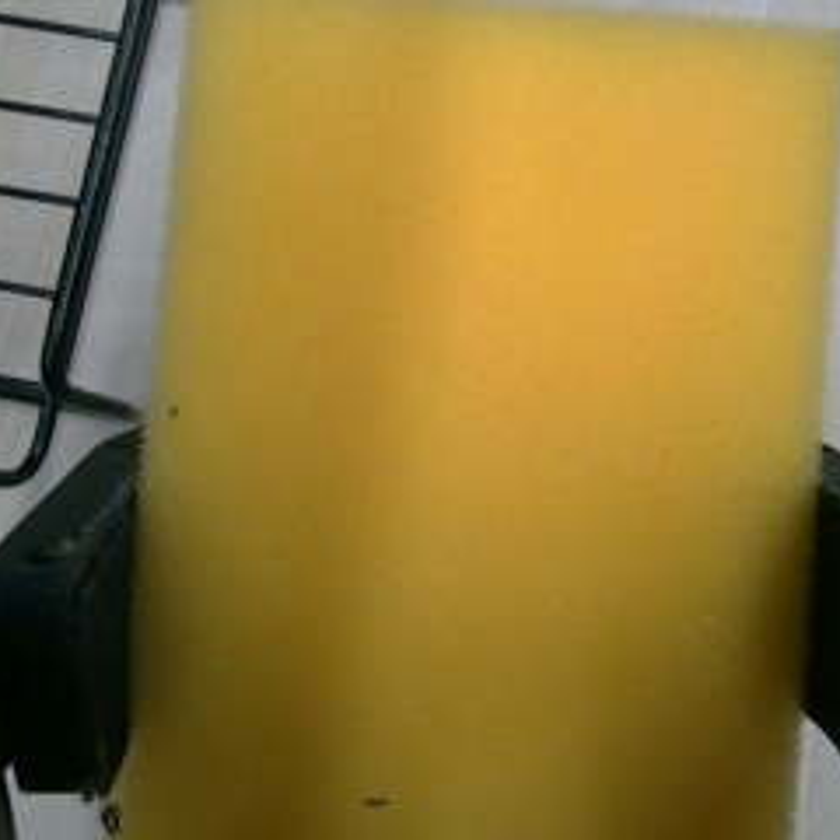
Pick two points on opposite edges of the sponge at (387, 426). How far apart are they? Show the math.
Physical size ≈ 6.7 cm
Edge pixels: (147, 410), (814, 457)
Size in pixels = √((814 − 147)² + (457 − 410)²) = 669 px
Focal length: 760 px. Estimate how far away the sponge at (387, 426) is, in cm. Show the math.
Distance = focal length × physical size / size in pixels = 760 × 6.7 / 669 = 7.6 cm
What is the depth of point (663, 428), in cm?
7.2
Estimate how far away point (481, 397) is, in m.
0.071
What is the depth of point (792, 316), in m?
0.074
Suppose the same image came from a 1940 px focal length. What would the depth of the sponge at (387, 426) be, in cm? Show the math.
Distance = focal length × physical size / size in pixels = 1940 × 6.7 / 669 = 19.4 cm
